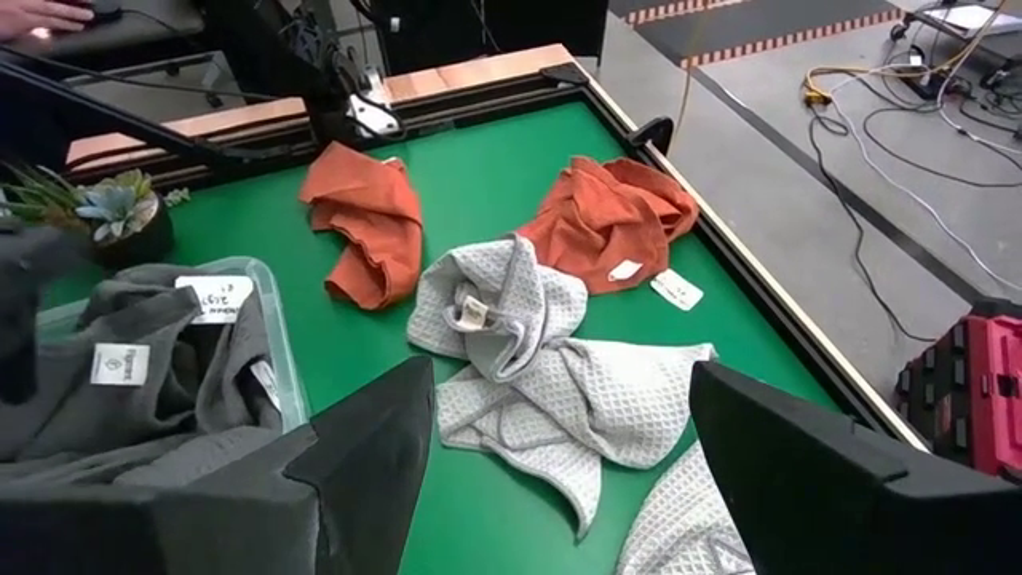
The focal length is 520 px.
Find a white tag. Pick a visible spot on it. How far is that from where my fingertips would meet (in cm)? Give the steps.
Where the fingertips would meet: pixel (568, 379), depth ≈ 10.9 cm
White tag: pixel (118, 360), depth ≈ 32.6 cm
Forward = object depth − fingertip depth = 32.6 − 10.9 = 21.7 cm
Right of the fingertips ≈ -26.4 cm
Down from the fingertips ≈ 2.6 cm
Distance = √(forward² + right² + down²) = √(21.7² + (-26.4)² + 2.6²) = 34.3 cm
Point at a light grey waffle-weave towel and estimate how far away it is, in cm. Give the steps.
Location: (559, 401)
Opposite edges: (415, 309), (666, 453)
Apparent size = √((666 − 415)² + (453 − 309)²) = 289 px
Actual size ≈ 26.5 cm
Depth = focal length × actual size / apparent size = 520 × 26.5 / 289 = 47.7 cm
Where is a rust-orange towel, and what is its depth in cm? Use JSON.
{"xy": [360, 197], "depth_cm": 59.4}
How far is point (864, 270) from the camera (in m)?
1.738
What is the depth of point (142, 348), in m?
0.332
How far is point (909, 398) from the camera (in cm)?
128.7
